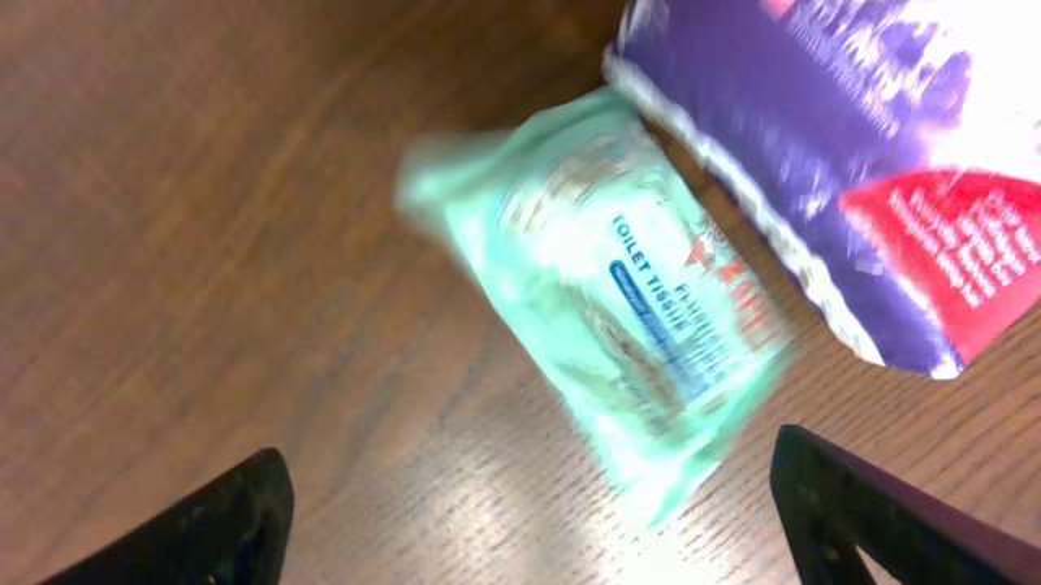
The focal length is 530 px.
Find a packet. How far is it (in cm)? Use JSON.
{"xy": [555, 202], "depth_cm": 14.9}
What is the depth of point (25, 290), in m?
0.19
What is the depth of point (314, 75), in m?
0.18
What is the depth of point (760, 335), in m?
0.17
